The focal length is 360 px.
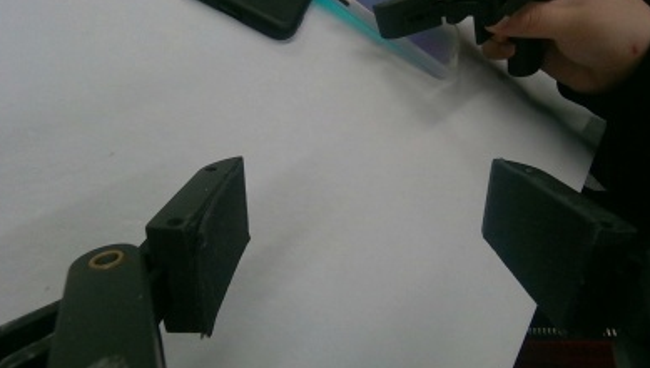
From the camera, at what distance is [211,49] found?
193mm

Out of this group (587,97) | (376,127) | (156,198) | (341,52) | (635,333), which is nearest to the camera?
(635,333)

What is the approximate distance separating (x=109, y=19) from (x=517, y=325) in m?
0.256

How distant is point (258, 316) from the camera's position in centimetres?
13.8

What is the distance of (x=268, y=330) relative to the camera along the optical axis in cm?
13.8

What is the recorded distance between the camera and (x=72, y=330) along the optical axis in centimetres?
5.0

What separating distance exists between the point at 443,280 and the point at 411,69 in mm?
152

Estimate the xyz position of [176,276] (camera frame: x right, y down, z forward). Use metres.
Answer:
(-0.028, 0.017, 0.069)

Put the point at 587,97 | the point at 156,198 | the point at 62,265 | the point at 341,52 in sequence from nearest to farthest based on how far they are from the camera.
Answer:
1. the point at 62,265
2. the point at 156,198
3. the point at 341,52
4. the point at 587,97

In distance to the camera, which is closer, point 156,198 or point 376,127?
point 156,198

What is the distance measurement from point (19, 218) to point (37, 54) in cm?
7.5

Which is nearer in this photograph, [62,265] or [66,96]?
[62,265]

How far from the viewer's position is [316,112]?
20.1cm

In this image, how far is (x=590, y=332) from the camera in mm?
73

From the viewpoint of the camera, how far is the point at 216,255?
0.078 metres

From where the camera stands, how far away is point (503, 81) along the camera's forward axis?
307 millimetres

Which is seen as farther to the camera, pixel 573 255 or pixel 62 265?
pixel 62 265

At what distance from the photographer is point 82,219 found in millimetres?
130

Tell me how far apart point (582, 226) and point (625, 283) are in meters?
0.012

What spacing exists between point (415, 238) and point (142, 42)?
168mm

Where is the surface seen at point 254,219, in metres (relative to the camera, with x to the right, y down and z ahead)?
(-0.030, 0.015, 0.157)

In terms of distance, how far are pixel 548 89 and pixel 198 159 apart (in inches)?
12.88

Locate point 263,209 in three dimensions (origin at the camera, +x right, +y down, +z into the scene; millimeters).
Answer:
(-27, 11, 161)
